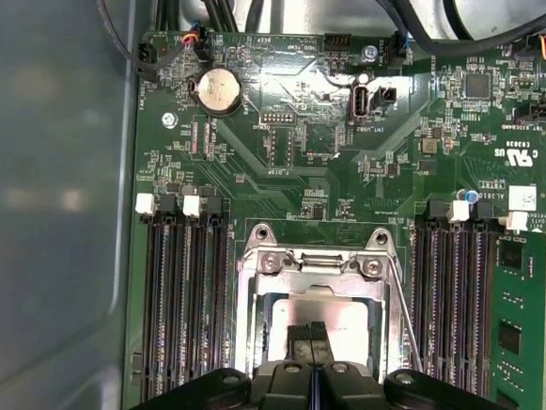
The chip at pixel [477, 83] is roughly 1.1 cm across.
